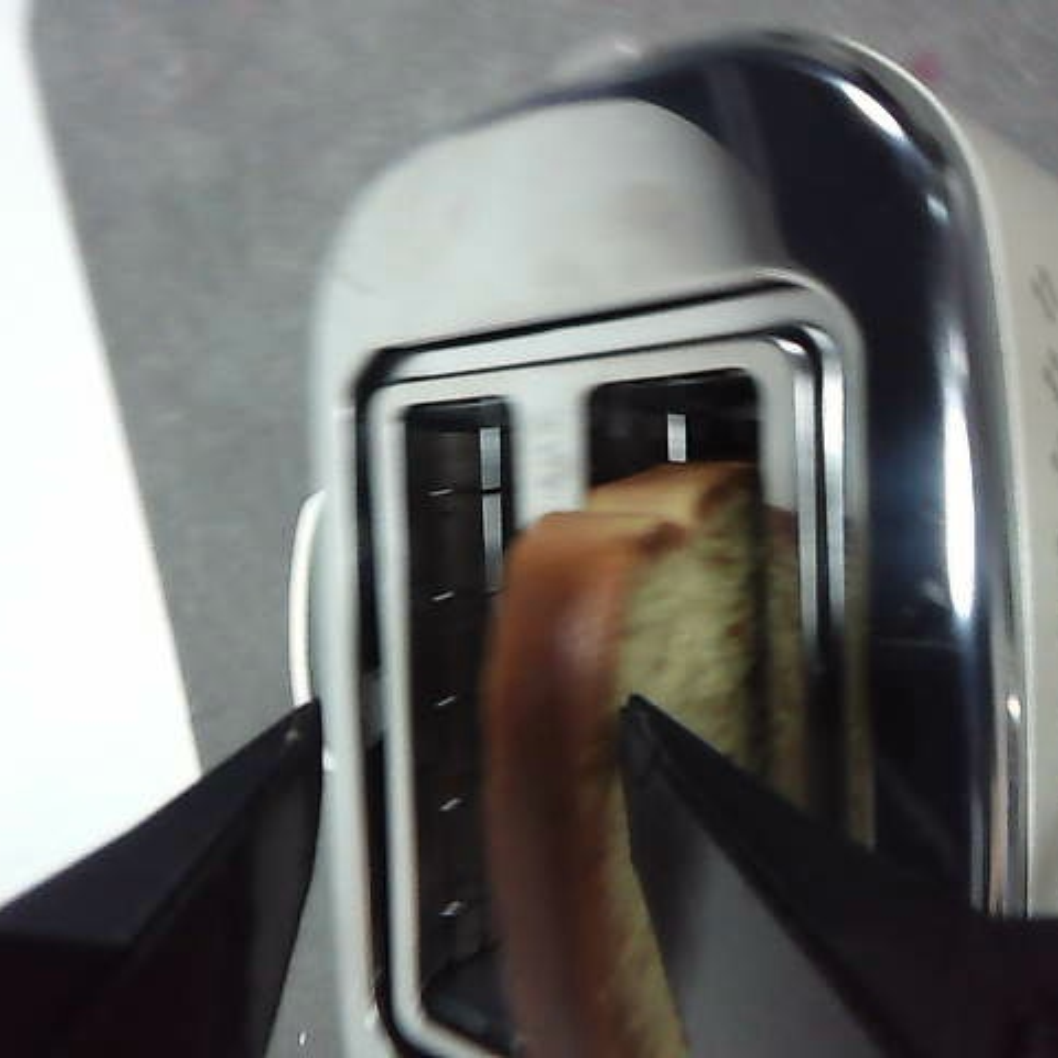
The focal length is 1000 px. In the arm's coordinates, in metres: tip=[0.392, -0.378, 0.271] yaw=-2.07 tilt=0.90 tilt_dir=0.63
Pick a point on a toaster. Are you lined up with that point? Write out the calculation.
Toaster: pixel (737, 247)
Going straight down, the gripper lands at: (587, 746)
Offset right in the image ≈ -0.004 m
Offset up in the image ≈ 0.075 m
Image right, in the arm's axes = (cos(yaw), sin(yaw)) = (cos(-2.07), sin(-2.07)) = (-0.479, -0.878)
Image up, in the arm's axes = (-sin(yaw), cos(yaw)) = (0.878, -0.479)
Move = offset right × image right + offset up × image up = -0.004 × (-0.479, -0.878) + 0.075 × (0.878, -0.479) = (0.068, -0.032) m
Goal = tip + move = (0.392, -0.378) + (0.068, -0.032) = (0.460, -0.410) m
Distance to move = √(0.068² + (-0.032)²) = 0.075 m
Lined up (within 0.02 m)? 0.075 ≥ 0.02, so no
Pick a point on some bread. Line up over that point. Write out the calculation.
Bread: pixel (629, 594)
Going straight down, the gripper lands at: (587, 746)
Offset right in the image ≈ 0.000 m
Offset up in the image ≈ 0.021 m
Image right, in the arm's axes = (cos(yaw), sin(yaw)) = (cos(-2.07), sin(-2.07)) = (-0.479, -0.878)
Image up, in the arm's axes = (-sin(yaw), cos(yaw)) = (0.878, -0.479)
Move = offset right × image right + offset up × image up = 0.000 × (-0.479, -0.878) + 0.021 × (0.878, -0.479) = (0.018, -0.010) m
Goal = tip + move = (0.392, -0.378) + (0.018, -0.010) = (0.410, -0.388) m
Distance to move = √(0.018² + (-0.010)²) = 0.021 m
Lined up to begin with (within 0.02 m)? 0.021 ≥ 0.02, so no
